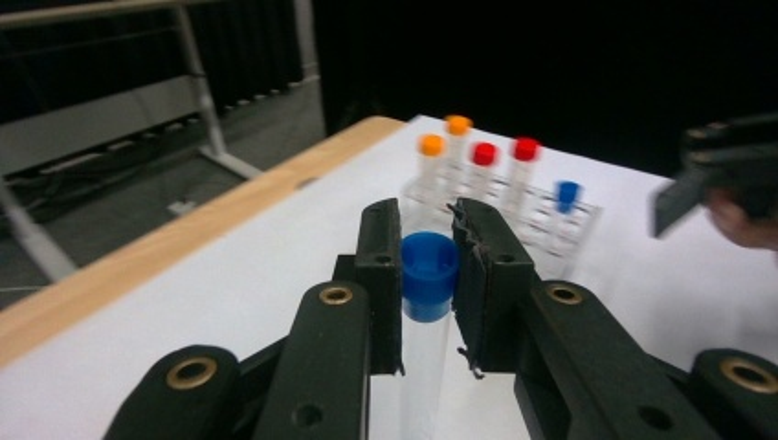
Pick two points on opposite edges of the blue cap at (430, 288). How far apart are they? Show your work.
Physical span ≈ 2.2 cm
Edge pixels: (430, 231), (430, 321)
Apparent span = 321 − 231 = 90 px
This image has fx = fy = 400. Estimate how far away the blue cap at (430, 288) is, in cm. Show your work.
Depth = focal length × physical span / apparent span = 400 × 2.2 / 90 = 9.8 cm
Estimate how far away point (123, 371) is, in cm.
29.2
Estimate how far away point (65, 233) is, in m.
1.383
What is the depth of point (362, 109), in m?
1.588
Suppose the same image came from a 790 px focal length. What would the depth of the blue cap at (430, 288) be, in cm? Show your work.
Depth = focal length × physical span / apparent span = 790 × 2.2 / 90 = 19.3 cm
